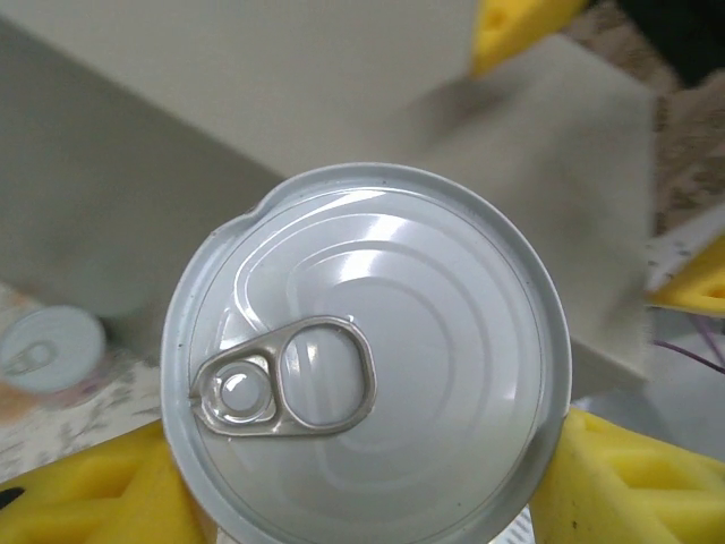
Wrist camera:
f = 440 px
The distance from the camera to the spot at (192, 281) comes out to 78 millimetres.
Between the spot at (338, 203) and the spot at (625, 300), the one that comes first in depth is the spot at (338, 203).
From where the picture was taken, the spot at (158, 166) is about 175 millimetres away.
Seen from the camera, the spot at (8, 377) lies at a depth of 341 millimetres.
